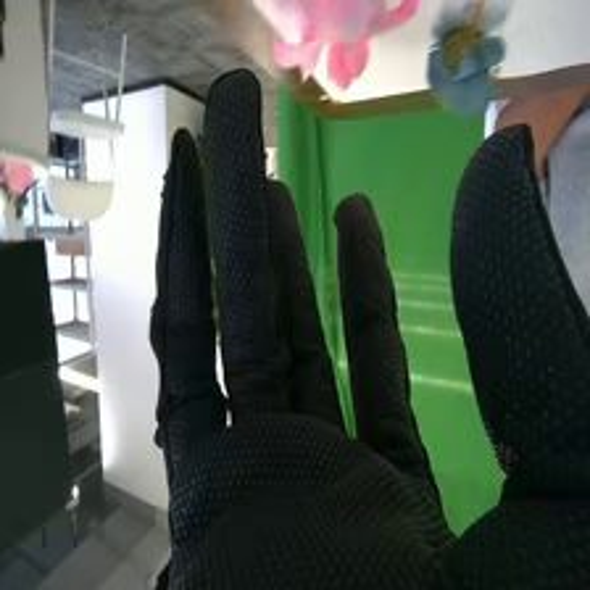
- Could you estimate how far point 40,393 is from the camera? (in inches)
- 26 inches or so.
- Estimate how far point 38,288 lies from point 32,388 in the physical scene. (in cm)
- 12 centimeters
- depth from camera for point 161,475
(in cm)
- It's 294 centimeters away.
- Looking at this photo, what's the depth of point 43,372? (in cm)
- Maybe 65 centimeters.
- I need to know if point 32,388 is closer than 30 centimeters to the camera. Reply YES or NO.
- NO
